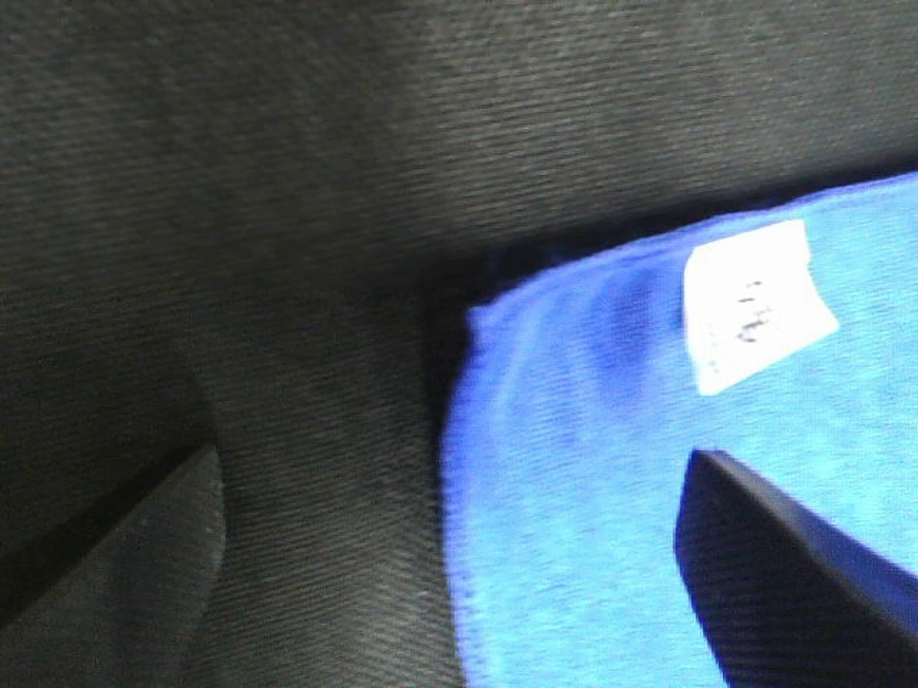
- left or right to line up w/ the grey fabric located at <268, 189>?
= left
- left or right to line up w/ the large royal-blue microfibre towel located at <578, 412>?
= right
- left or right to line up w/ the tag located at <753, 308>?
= right
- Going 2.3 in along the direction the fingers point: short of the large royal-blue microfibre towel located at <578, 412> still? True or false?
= False
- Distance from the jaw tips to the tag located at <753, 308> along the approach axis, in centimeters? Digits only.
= 3.7
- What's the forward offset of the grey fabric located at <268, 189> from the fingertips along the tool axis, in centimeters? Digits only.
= 1.4
